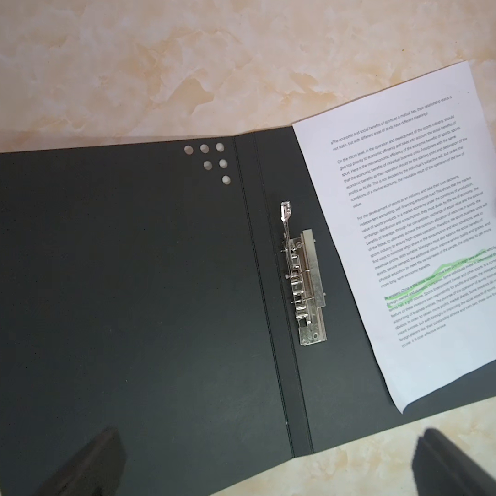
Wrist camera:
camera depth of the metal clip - 0.300 m
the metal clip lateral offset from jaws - 0.042 m to the right
